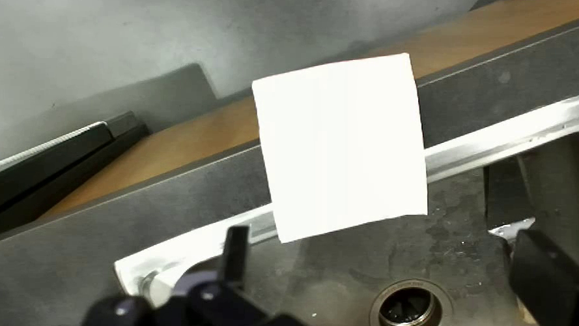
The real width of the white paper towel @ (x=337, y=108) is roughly 14.2 cm.
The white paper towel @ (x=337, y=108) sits 42.5 cm from the camera.
